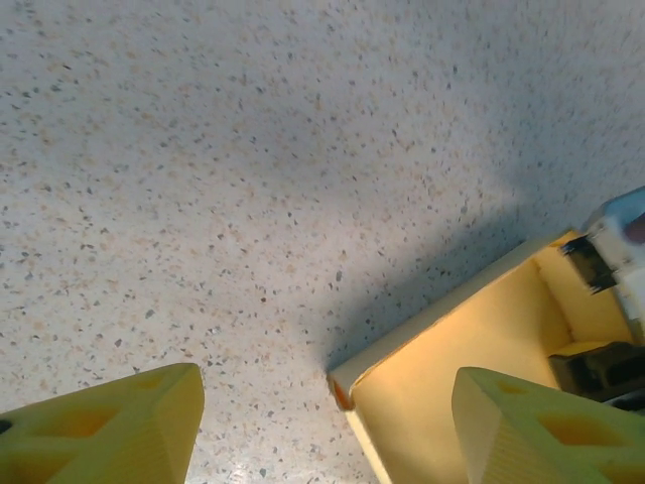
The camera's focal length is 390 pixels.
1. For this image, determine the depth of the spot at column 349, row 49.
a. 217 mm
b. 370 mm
a. 217 mm
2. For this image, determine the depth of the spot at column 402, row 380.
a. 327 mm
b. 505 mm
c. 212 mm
c. 212 mm
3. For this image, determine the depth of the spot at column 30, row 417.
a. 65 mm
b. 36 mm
a. 65 mm
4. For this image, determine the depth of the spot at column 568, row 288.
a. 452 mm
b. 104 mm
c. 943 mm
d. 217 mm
d. 217 mm
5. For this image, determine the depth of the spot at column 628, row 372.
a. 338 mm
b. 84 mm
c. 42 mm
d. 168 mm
d. 168 mm
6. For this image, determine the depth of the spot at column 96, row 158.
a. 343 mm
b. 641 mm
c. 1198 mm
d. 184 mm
d. 184 mm
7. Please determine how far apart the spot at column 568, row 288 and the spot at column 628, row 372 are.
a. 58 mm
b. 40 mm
a. 58 mm
